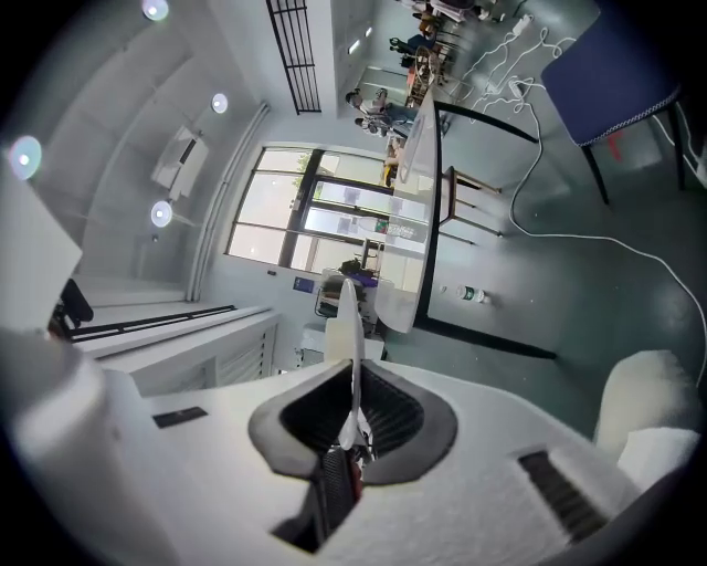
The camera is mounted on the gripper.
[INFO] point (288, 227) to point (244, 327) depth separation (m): 1.8
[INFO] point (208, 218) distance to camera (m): 3.3
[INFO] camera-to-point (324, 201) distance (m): 4.2
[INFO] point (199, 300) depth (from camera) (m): 3.5
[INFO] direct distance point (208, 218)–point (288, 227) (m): 2.2
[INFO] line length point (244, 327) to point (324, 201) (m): 3.6
